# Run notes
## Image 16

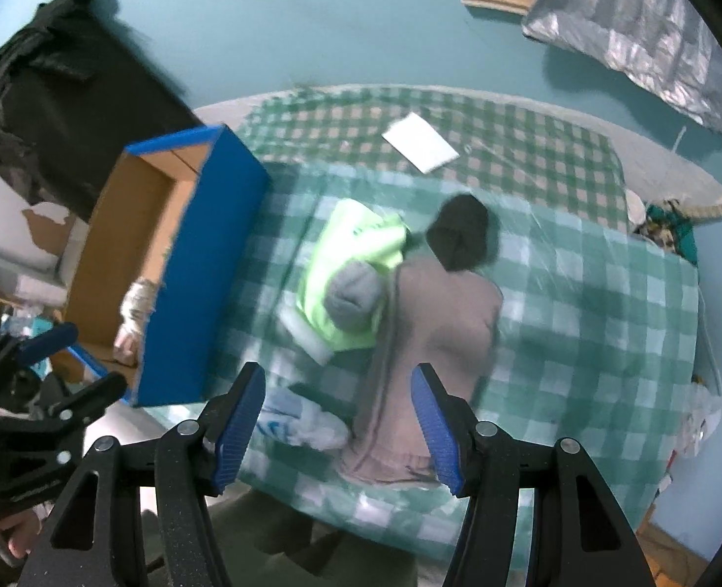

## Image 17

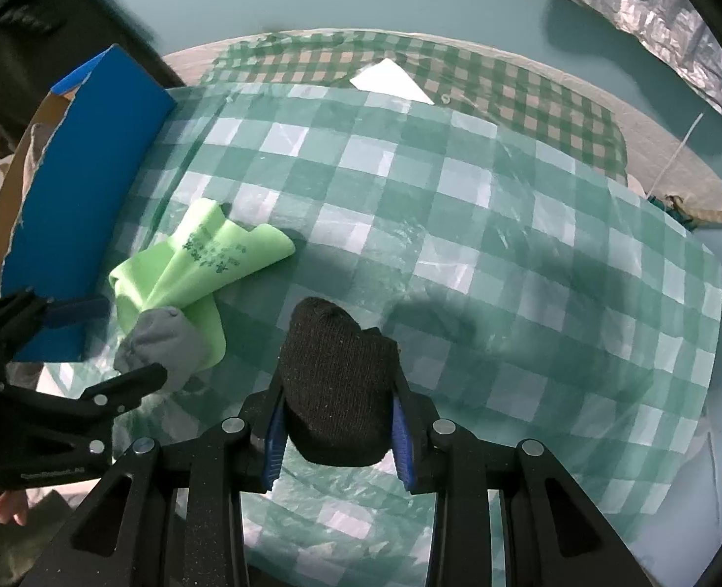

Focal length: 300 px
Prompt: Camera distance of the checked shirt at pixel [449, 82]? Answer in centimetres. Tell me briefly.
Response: About 54.8 centimetres.

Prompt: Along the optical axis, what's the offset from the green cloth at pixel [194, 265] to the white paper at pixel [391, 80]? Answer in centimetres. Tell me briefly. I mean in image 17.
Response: 38.5 centimetres farther.

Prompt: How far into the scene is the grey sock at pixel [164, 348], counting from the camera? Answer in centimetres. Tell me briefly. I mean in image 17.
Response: Approximately 14.9 centimetres.

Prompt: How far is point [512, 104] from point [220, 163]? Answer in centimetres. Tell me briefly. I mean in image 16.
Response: It's about 78.4 centimetres.

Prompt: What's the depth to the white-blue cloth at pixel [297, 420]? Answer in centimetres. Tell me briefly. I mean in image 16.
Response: Approximately 25.1 centimetres.

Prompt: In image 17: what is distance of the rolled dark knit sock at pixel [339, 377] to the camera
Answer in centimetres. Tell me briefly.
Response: About 9.2 centimetres from the camera.

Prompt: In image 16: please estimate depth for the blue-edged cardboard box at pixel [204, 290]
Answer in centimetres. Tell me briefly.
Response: Maybe 29.5 centimetres.

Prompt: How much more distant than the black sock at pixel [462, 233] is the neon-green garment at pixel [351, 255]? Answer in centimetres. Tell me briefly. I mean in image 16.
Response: Looks like 4.0 centimetres.

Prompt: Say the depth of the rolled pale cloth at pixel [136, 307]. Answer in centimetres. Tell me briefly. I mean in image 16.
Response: Around 31.4 centimetres.

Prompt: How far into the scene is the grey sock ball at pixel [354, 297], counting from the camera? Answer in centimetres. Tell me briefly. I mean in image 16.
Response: The camera is 26.1 centimetres from the grey sock ball at pixel [354, 297].

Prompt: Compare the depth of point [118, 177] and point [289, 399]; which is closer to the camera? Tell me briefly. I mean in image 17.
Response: Going with point [289, 399].

